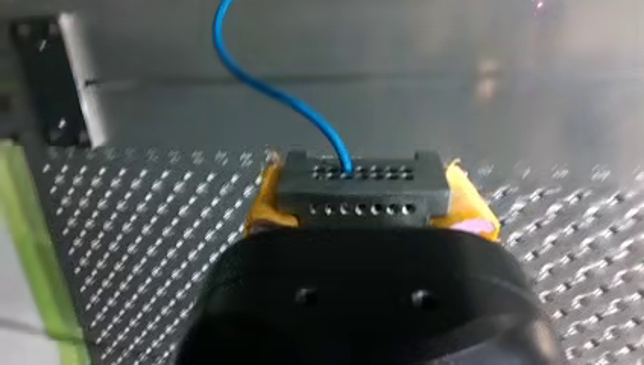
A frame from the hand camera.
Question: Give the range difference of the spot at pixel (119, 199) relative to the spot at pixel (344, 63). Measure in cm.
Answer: about 6.8 centimeters

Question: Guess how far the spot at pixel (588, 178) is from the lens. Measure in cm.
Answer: about 25.4 centimeters

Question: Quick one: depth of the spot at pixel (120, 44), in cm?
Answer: about 31.2 centimeters

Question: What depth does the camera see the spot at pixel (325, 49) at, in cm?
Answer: about 27.6 centimeters

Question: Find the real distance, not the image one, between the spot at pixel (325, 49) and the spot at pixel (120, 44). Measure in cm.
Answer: about 14.4 centimeters

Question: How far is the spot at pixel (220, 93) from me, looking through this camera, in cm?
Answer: about 30.1 centimeters

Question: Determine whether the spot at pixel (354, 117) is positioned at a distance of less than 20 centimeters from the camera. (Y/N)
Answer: N

